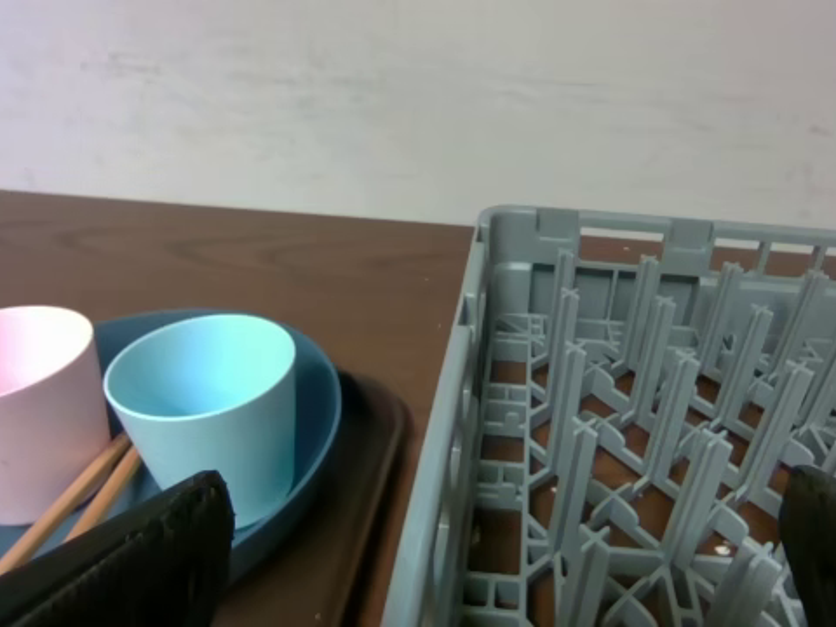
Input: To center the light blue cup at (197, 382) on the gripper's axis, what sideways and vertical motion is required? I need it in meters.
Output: 0.147 meters to the left, 0.076 meters down
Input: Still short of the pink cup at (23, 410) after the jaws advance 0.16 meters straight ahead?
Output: no
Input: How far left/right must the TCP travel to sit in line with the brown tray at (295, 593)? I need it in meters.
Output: 0.087 meters to the left
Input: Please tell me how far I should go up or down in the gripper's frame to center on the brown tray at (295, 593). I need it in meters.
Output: 0.143 meters down
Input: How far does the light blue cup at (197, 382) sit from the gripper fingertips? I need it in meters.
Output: 0.235 meters
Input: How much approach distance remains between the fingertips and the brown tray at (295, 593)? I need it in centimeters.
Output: 10.0 centimeters
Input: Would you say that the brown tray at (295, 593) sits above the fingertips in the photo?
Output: no
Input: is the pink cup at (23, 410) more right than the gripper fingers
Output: no
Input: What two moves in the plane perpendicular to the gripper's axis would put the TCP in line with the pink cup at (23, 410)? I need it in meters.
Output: 0.191 meters to the left, 0.060 meters down
